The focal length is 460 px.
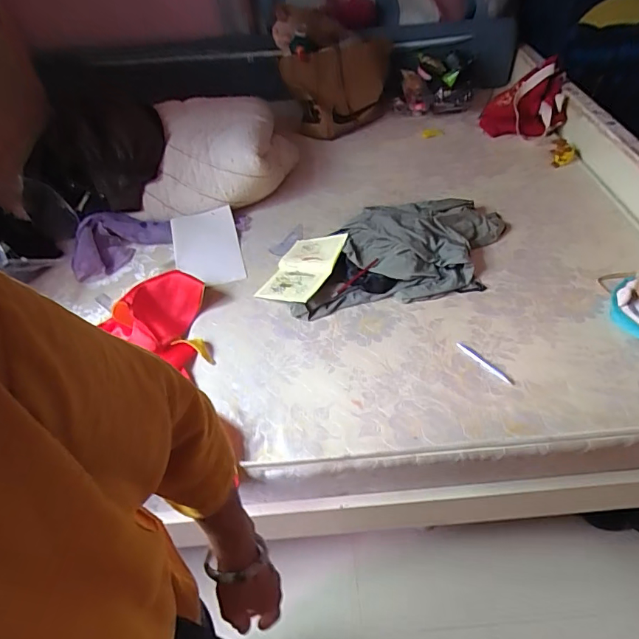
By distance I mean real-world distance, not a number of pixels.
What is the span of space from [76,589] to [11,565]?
0.132 feet

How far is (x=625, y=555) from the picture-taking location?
114.3cm

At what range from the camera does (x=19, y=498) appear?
209 millimetres

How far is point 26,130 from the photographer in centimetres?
118.6

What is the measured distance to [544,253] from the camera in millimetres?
1170

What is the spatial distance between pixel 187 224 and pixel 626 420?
1.12 metres

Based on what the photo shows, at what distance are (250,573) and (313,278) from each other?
0.74 metres

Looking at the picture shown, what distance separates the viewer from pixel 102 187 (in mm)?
1244

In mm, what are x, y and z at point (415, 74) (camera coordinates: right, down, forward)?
(329, -838, 1559)

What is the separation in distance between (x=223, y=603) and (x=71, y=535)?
330 mm

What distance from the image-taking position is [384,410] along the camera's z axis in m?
0.92

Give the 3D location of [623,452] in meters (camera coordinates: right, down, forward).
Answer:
(0.570, 0.250, 0.857)

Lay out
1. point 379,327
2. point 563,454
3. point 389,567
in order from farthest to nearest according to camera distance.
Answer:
point 389,567, point 379,327, point 563,454

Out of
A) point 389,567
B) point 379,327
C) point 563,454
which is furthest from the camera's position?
point 389,567

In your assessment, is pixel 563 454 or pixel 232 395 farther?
pixel 232 395

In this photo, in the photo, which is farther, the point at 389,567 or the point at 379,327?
the point at 389,567

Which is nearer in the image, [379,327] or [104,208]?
[379,327]

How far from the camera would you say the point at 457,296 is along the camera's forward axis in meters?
1.10

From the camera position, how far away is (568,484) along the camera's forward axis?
2.999 ft

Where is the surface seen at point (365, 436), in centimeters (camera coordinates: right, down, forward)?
(8.9, 22.6, 88.3)

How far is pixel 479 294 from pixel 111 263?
95.1 cm

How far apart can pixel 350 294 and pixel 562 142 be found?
2.774 feet

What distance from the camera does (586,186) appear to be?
4.171 feet
